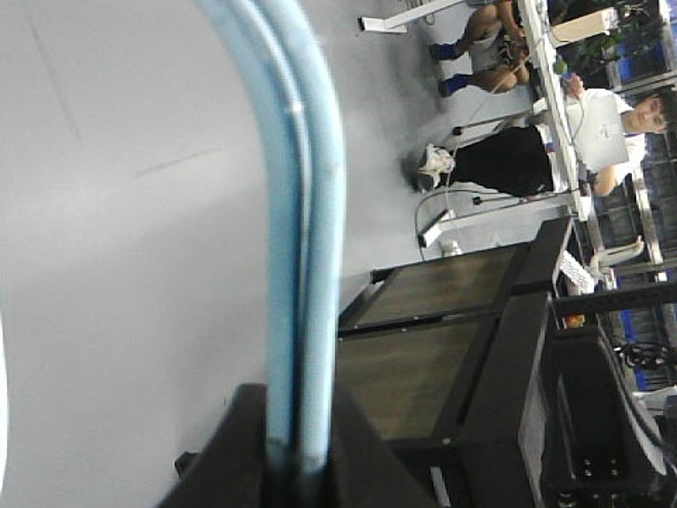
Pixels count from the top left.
If you measured straight from the spot at x=615, y=503 to the spot at x=636, y=293 with a ruler, what would you get?
[A] 239.7 cm
[B] 97.4 cm
[C] 152.8 cm
[D] 376.0 cm
[C] 152.8 cm
Estimate the distance between the camera and the spot at x=407, y=273.
[A] 531.1 cm
[B] 258.5 cm
[B] 258.5 cm
How far does the spot at x=636, y=293 lie from the point of view of this shot?
[A] 177.5 cm
[B] 94.6 cm
[A] 177.5 cm
Which is farther away in this picture, the spot at x=210, y=130 or the spot at x=273, y=186?
[A] the spot at x=273, y=186
[B] the spot at x=210, y=130
[B] the spot at x=210, y=130
Note to self: check how much farther the spot at x=615, y=503 is from the camera than the spot at x=199, y=496.
[A] 14.7 cm
[B] 28.7 cm
[B] 28.7 cm
Please compute the straight-line distance between the spot at x=210, y=130 and the spot at x=273, y=186.
[A] 189.2 cm
[B] 101.4 cm
[A] 189.2 cm
